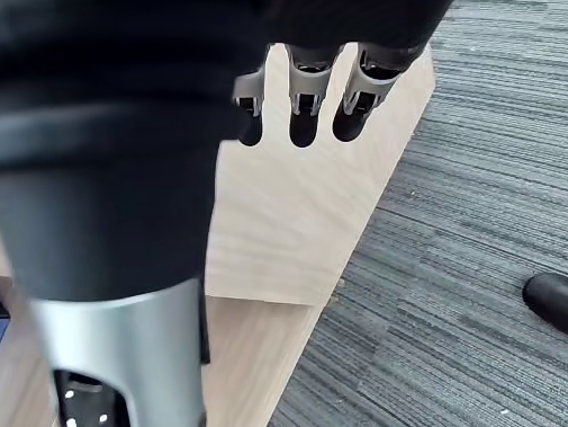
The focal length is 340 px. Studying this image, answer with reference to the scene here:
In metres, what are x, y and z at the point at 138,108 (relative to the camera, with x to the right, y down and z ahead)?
(-0.021, -0.015, 0.048)

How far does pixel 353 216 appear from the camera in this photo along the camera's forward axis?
1.845 feet

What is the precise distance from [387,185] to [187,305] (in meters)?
0.637

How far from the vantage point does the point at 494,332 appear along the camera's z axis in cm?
53.1

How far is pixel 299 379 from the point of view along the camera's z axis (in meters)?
0.634

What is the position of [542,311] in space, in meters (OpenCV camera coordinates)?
(0.368, 0.141, 0.507)

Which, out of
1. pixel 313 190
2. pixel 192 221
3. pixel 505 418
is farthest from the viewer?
pixel 505 418

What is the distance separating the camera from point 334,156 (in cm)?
41.8

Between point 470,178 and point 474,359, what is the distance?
11.46 inches

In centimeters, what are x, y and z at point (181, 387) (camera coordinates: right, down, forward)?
(-2.0, 3.4, 6.3)

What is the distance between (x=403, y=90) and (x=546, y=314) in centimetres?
37.9

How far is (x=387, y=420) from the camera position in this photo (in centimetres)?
55.7

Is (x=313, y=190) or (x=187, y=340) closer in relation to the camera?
(x=187, y=340)

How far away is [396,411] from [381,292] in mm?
192

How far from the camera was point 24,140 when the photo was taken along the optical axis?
0.147 ft

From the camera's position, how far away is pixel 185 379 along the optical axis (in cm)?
6.4

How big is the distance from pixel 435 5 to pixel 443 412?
612 millimetres

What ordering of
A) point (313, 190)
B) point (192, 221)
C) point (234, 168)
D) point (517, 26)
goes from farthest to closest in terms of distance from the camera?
point (517, 26)
point (313, 190)
point (234, 168)
point (192, 221)

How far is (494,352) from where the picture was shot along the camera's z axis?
52.5 cm

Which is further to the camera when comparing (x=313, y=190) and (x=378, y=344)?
(x=378, y=344)

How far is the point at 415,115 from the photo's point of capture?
62.2cm

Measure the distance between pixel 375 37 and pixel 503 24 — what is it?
725 millimetres

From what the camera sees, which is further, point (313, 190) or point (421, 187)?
point (421, 187)
